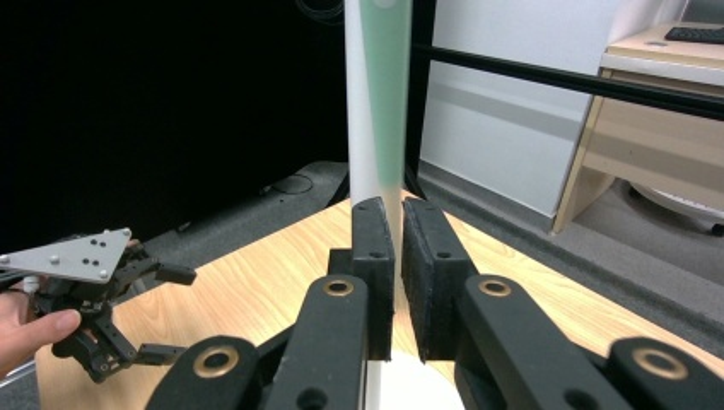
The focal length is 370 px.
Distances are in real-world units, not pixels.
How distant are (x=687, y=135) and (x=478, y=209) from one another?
0.753m

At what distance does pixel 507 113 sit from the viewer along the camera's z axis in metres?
1.464

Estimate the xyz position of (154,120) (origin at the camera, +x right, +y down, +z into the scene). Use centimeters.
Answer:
(-73.6, -30.0, 131.5)

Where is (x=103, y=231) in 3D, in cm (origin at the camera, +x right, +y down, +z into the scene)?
(-94.9, 9.9, 135.6)

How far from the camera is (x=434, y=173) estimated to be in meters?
1.864

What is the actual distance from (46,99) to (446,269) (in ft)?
4.656

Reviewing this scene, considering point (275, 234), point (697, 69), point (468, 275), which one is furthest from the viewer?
point (697, 69)

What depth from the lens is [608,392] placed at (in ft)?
0.154

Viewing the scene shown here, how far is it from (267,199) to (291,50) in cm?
71.1

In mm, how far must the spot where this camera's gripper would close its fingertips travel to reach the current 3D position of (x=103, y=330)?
343

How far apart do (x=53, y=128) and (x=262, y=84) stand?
2.393ft

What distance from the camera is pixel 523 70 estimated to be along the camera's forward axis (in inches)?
41.52

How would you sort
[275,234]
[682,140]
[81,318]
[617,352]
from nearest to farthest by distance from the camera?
[617,352] < [81,318] < [275,234] < [682,140]

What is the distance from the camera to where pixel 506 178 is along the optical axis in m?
1.584

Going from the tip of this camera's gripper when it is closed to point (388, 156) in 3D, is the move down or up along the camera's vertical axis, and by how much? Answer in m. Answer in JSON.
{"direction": "up", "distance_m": 0.027}

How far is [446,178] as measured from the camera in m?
1.817

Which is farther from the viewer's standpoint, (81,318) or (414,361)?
(414,361)

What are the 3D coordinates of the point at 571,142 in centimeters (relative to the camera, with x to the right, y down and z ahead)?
(75.5, -22.3, 132.7)

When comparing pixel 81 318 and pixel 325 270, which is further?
pixel 325 270

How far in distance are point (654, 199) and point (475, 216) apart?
720 mm

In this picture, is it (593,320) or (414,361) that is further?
(593,320)

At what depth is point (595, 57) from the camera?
1.179 meters

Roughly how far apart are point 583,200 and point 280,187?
1.416 m

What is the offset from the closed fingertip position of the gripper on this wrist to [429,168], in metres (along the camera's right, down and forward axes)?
(0.336, -0.190, 1.769)

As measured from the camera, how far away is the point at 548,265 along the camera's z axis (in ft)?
4.438

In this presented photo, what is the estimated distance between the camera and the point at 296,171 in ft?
6.188

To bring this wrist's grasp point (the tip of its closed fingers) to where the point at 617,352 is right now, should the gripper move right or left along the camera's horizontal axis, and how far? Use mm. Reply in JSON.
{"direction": "right", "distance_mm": 29}
